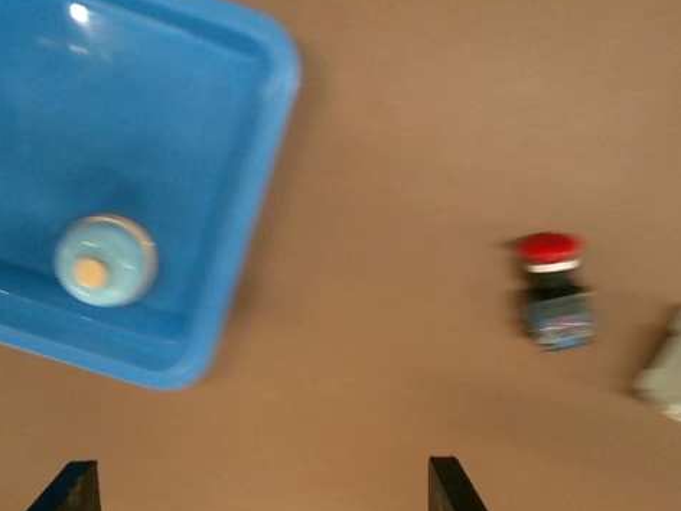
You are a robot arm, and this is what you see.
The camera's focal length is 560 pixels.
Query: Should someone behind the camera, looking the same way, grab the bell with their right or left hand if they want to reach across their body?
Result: Right
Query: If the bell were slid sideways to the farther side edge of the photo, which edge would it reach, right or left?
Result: Right
